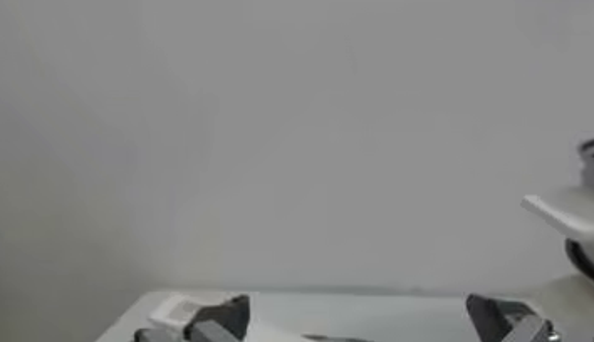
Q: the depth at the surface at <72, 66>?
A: 678 millimeters.
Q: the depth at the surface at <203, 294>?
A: 694 millimeters.
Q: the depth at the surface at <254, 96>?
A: 653 millimeters.
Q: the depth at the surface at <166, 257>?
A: 718 millimeters.
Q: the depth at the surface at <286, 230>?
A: 685 millimeters.
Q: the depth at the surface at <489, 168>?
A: 630 millimeters.
